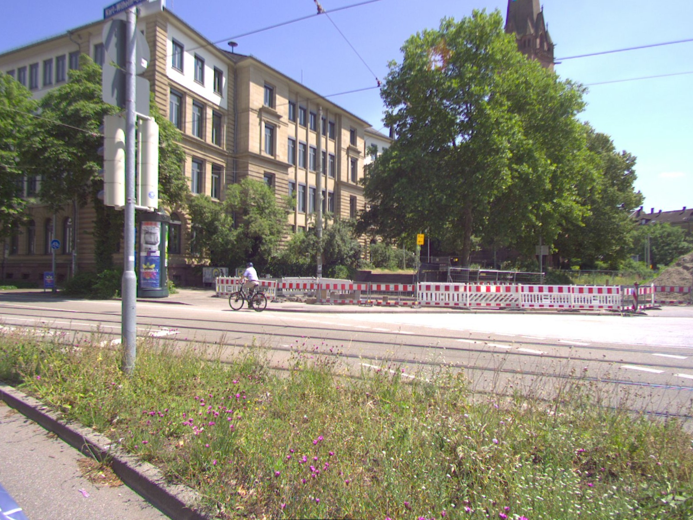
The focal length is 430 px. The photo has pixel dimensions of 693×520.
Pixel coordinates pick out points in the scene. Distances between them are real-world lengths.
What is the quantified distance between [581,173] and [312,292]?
2249 centimetres

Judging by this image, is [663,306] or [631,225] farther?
[631,225]

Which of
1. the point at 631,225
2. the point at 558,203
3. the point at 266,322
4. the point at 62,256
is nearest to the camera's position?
the point at 266,322

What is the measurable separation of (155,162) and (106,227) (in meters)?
21.3

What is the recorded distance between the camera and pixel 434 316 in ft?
53.7

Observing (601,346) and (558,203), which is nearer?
(601,346)

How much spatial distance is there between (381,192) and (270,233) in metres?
8.74

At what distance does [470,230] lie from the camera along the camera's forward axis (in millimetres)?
35567

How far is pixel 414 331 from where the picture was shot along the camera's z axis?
1117 centimetres

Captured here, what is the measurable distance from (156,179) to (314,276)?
22868 mm

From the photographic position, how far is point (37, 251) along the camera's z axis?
1343 inches

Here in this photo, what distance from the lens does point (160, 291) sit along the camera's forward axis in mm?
22495

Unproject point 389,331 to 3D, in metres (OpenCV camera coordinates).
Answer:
(1.07, 1.76, 10.98)

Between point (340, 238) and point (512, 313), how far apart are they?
12478 millimetres

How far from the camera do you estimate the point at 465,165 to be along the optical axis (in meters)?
32.2

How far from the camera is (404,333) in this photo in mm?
10663

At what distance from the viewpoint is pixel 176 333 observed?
10093mm

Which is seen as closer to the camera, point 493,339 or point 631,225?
point 493,339

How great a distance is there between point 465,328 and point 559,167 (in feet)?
79.5

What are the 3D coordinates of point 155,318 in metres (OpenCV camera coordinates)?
(-6.07, 1.79, 13.36)

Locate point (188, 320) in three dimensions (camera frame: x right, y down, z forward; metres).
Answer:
(-4.79, 1.77, 12.81)

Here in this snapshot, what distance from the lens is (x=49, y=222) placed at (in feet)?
114

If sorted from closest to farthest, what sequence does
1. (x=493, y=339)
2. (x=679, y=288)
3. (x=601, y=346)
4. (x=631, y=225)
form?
(x=601, y=346), (x=493, y=339), (x=679, y=288), (x=631, y=225)
